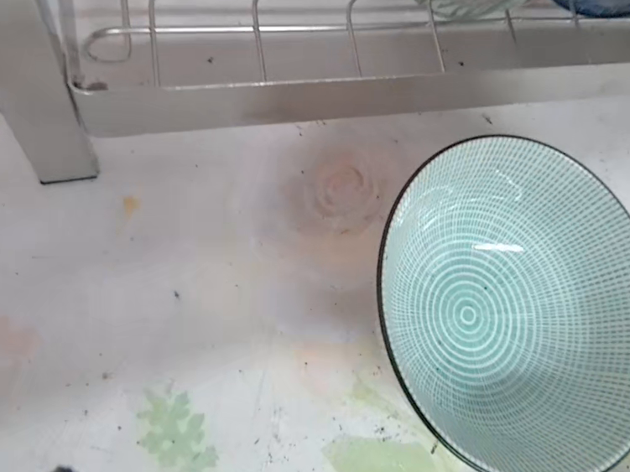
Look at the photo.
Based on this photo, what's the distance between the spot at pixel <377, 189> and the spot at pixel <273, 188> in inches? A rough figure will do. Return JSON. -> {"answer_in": 2}
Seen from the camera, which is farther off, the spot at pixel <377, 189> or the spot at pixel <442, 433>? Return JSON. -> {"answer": "spot at pixel <377, 189>"}
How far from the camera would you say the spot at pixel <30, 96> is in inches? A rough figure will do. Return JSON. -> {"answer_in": 7}
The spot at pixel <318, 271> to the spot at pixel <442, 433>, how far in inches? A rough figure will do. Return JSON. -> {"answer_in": 3}
